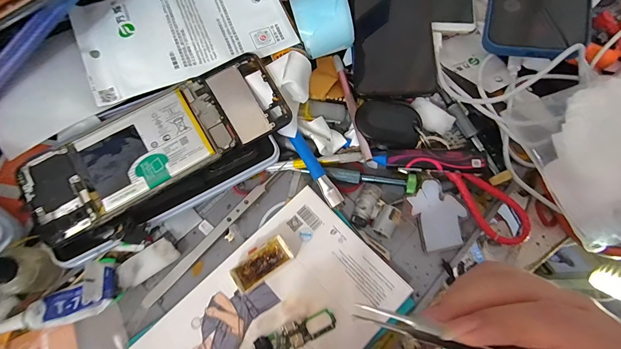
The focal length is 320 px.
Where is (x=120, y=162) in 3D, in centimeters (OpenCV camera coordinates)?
(-14.7, -0.9, 25.1)

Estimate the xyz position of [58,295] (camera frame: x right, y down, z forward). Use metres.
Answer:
(-0.193, 0.092, 0.248)

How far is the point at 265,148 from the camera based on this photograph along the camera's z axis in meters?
0.272

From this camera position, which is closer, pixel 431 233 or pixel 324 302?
pixel 324 302

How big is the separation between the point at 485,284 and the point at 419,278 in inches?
3.88

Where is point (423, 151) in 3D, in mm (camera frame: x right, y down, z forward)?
(96, -19, 274)

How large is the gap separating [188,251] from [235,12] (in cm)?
22.2

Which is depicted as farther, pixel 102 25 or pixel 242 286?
pixel 102 25

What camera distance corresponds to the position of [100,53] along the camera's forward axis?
279mm

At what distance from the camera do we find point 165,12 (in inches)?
11.42

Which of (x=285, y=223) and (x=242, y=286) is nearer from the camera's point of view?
(x=242, y=286)

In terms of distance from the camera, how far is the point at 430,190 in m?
0.280

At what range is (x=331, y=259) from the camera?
0.263 metres

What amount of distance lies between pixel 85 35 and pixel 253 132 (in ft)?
0.557

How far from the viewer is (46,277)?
0.248m

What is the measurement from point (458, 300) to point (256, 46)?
0.842 feet

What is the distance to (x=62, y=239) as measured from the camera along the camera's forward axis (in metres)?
0.241

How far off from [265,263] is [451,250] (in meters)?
0.156

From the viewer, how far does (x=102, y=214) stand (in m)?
0.246

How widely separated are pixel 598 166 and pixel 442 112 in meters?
0.128

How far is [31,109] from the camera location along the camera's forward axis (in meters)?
0.262
